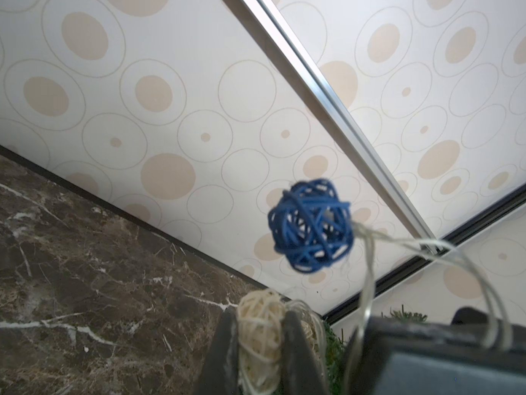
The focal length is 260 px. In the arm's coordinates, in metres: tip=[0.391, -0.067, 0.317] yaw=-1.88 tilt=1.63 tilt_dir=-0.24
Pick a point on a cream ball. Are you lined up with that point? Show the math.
Cream ball: at (256, 350)
Where the gripper would land if lowered vertically: (257, 324)
Offset right in the picture ≈ -0.003 m
Offset up in the picture ≈ -0.011 m
Picture right, in the arm's axes = (cos(yaw), sin(yaw)) = (cos(-1.88), sin(-1.88)) = (-0.304, -0.953)
Picture up, in the arm's axes = (-sin(yaw), cos(yaw)) = (0.953, -0.304)
Move = offset right × picture right + offset up × picture up = -0.003 × (-0.304, -0.953) + (-0.011) × (0.953, -0.304) = (-0.010, 0.006) m
Goal = tip + move = (0.391, -0.067) + (-0.010, 0.006) = (0.381, -0.061) m
Distance to move = √((-0.010)² + 0.006²) = 0.012 m
Lined up (within 0.02 m)? 0.012 < 0.02, so yes
